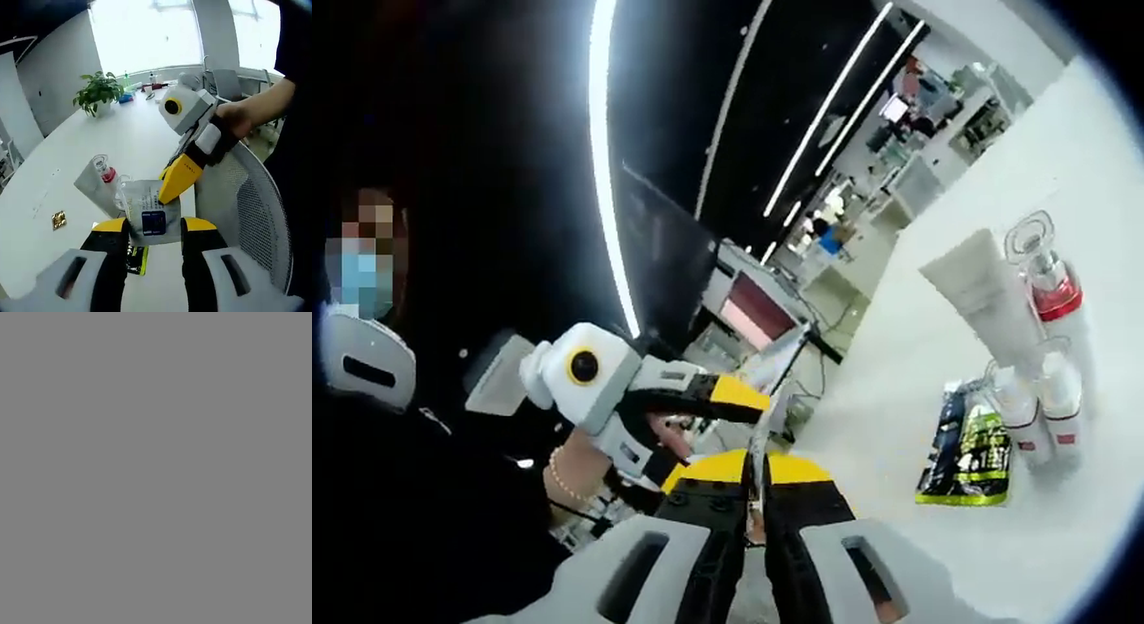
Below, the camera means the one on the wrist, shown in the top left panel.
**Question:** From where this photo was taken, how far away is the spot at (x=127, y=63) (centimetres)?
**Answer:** 197.3 centimetres.

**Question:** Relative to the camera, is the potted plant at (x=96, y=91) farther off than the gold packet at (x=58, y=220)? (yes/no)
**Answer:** Yes.

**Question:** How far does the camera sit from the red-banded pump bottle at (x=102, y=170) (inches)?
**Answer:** 10.4 inches.

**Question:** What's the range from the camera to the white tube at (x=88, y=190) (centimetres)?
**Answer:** 21.6 centimetres.

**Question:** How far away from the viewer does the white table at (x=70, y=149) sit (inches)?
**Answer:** 26.2 inches.

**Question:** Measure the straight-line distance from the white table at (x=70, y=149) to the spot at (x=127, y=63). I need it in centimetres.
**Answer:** 205.2 centimetres.

